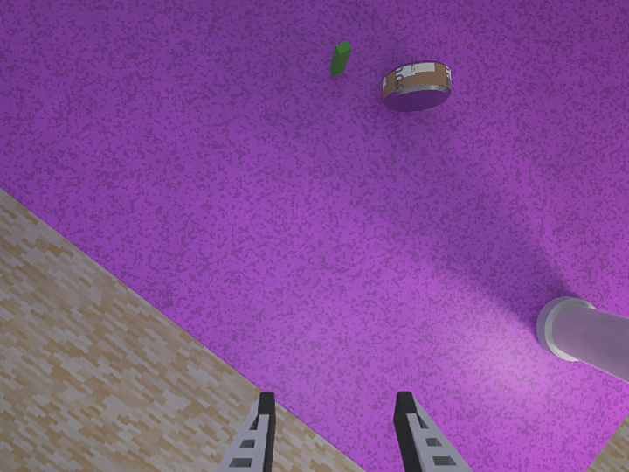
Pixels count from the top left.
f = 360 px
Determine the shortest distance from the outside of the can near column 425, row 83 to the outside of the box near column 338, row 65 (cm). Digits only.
5.2
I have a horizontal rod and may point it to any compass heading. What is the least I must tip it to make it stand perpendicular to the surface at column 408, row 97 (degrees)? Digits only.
0
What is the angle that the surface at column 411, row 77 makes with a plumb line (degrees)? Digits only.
63
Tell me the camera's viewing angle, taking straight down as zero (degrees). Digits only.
5
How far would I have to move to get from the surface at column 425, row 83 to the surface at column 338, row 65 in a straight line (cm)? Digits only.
11.8
